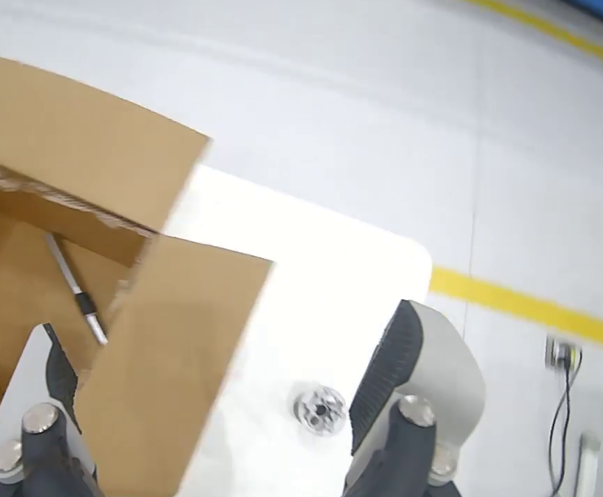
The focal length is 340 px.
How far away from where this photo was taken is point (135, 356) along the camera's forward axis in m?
0.254

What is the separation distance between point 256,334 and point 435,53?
5.746ft

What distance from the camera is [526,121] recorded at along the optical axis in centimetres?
168.8

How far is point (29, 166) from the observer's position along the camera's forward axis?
300 mm

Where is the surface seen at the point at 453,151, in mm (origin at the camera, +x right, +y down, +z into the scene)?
(602, -384, 1518)

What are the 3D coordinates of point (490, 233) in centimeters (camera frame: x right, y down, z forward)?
(70.1, -4.9, 140.6)

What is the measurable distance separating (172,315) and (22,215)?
311 mm

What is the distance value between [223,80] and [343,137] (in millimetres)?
536

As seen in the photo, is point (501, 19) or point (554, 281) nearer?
point (554, 281)

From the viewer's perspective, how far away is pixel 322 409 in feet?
1.287

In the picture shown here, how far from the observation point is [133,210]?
0.309 metres

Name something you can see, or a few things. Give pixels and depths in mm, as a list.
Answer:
- silver pen (74,288): 395 mm

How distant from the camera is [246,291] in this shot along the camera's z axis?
29.5 centimetres

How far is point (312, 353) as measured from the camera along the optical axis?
1.507 ft

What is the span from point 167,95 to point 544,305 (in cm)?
160.0

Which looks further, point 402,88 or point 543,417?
point 402,88

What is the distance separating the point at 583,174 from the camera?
5.415ft

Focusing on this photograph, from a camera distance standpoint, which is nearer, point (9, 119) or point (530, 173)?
point (9, 119)
